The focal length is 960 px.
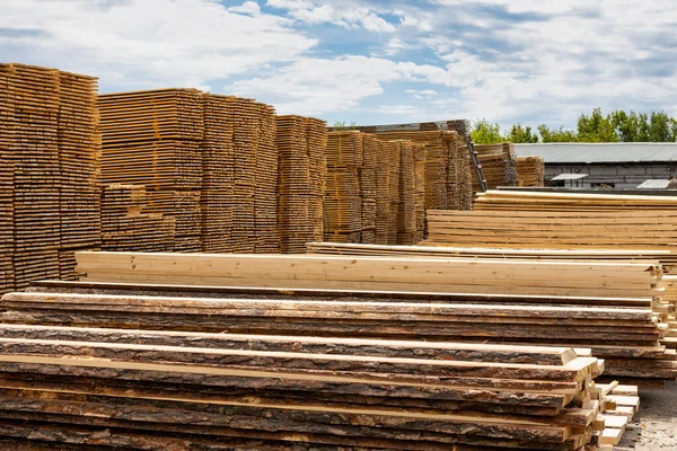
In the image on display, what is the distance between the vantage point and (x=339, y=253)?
1387 centimetres

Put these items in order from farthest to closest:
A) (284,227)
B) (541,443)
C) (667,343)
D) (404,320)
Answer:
1. (284,227)
2. (667,343)
3. (404,320)
4. (541,443)

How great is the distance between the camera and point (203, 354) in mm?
7047

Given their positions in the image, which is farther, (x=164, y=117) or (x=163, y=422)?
(x=164, y=117)

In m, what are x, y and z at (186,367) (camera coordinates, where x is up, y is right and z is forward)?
(-1.04, -1.12, 7.05)

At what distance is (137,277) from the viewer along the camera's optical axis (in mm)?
11375

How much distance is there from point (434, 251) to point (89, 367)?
6.86m

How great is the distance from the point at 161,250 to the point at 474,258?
15.5ft

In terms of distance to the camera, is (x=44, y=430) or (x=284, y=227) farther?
(x=284, y=227)

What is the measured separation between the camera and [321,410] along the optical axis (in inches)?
269

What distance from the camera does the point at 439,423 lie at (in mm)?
6609

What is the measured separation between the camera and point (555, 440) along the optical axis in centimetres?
637

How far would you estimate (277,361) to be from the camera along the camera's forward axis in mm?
6891

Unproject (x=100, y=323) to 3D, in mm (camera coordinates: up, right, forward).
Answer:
(-927, -2256, 9086)

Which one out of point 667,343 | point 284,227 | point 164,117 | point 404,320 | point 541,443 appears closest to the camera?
point 541,443

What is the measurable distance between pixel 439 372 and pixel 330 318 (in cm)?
254

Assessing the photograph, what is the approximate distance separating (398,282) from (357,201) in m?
10.2

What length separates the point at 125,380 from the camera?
7258 mm

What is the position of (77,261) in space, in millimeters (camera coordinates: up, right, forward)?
(-436, -3204, 11734)

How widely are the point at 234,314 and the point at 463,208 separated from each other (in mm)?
20474

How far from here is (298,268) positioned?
1088 cm

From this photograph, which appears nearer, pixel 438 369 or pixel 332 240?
pixel 438 369

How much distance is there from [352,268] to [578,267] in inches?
96.9
